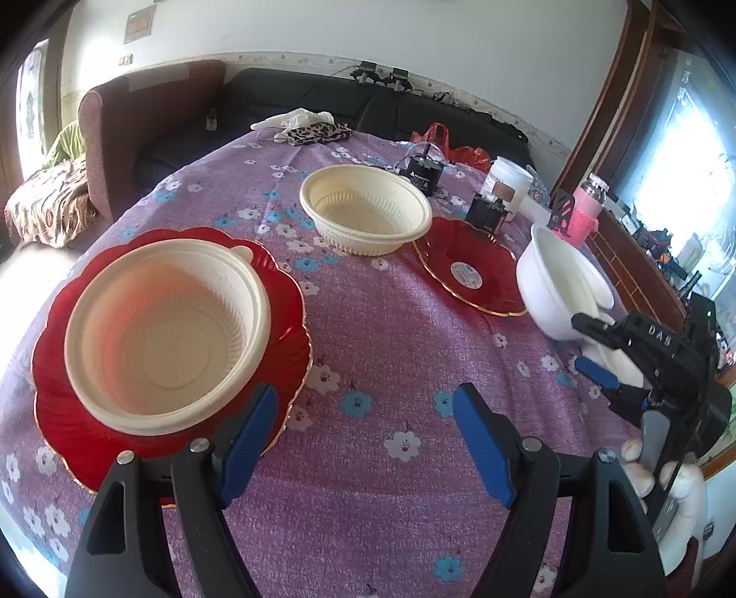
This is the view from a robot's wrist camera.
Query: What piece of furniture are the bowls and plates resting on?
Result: Table
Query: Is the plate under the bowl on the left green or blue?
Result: Red
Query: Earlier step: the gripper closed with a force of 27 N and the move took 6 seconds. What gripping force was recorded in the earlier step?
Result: It was 27 N.
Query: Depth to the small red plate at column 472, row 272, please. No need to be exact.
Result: 33 cm.
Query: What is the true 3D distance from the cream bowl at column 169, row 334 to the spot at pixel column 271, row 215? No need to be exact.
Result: 19 cm.
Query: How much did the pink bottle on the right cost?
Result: The photo doesn't show what the bottle cost.
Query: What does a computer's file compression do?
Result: It makes files take up less storage space by encoding their data more efficiently.
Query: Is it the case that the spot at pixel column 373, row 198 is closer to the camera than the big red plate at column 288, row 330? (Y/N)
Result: N.
